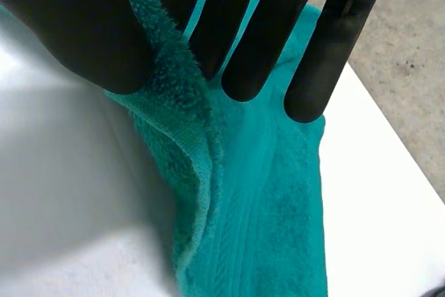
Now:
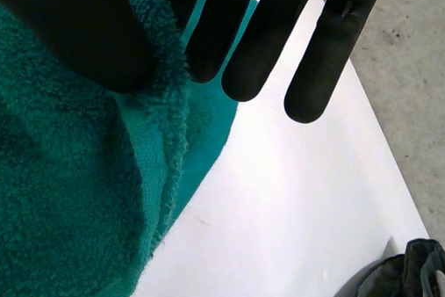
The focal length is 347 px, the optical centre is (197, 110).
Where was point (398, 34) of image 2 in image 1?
[412, 65]
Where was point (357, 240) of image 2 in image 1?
[413, 263]
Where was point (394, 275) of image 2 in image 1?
out of view
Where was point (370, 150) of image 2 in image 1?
[407, 178]
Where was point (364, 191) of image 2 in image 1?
[410, 216]
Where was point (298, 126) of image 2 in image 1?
[332, 147]
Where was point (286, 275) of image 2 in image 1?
[346, 287]
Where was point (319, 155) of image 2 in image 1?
[357, 176]
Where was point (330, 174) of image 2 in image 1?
[371, 194]
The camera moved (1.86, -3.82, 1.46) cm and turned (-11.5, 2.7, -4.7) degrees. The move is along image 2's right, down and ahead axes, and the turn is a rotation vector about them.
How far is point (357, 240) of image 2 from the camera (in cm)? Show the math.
Same point in image 1: (413, 263)
Lens distortion: small
With the camera's turn undone = (413, 263) rotated by (11.5, -2.7, 4.7) degrees = (368, 197)
Parallax in y = 197 - 240 = -43 px
Pixels from centre = 197 - 110 = 87 px
Depth = (focal length * move down - pixels from centre * move ahead) / parallax = (347 * (-3.82) - 87 * 1.46) / (-43) = (-1325.54 - 127.02) / (-43) = -1452.56 / (-43) = 33.8 cm
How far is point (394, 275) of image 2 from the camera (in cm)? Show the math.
Same point in image 1: out of view, so can't triangulate
Estimated depth ≈ 34.1 cm
